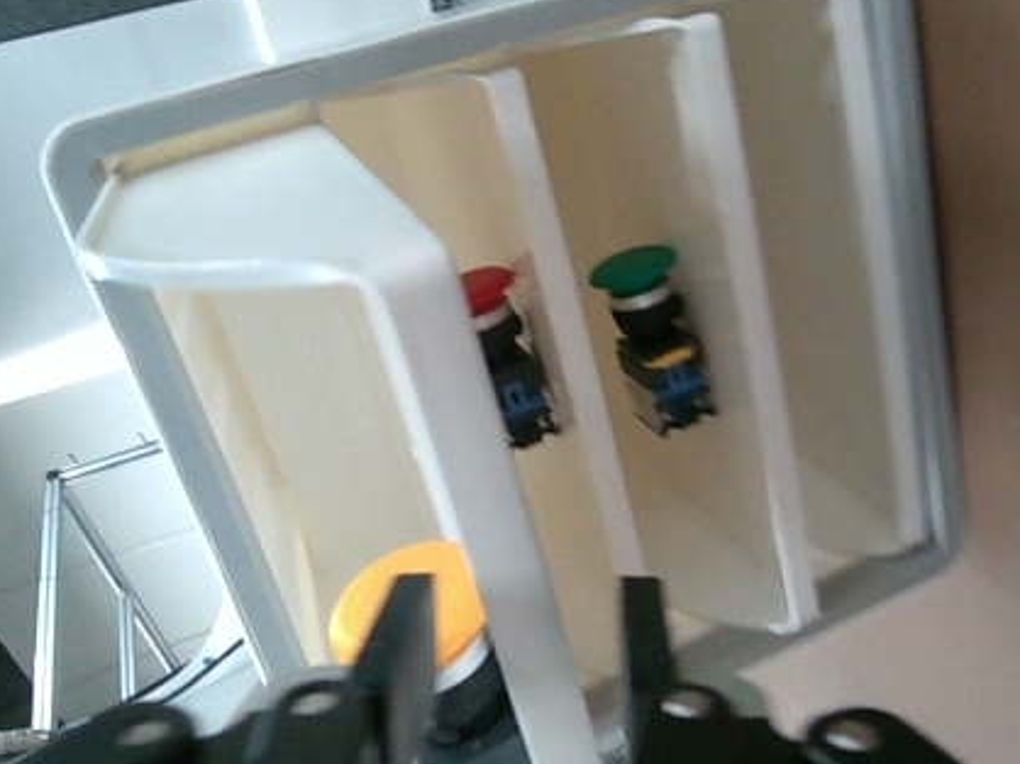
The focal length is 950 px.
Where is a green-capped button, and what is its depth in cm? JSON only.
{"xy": [630, 272], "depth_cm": 40.4}
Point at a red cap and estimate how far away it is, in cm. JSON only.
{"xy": [489, 284], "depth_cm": 40.1}
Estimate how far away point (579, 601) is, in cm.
42.3
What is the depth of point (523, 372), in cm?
40.9
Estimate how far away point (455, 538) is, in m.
0.18
